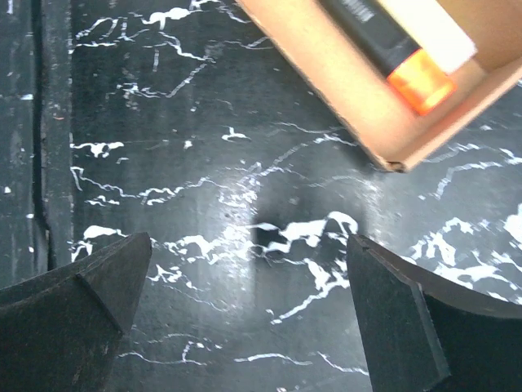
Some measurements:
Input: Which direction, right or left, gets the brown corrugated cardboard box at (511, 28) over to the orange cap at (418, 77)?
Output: left
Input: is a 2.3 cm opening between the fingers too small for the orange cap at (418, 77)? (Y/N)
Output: Y
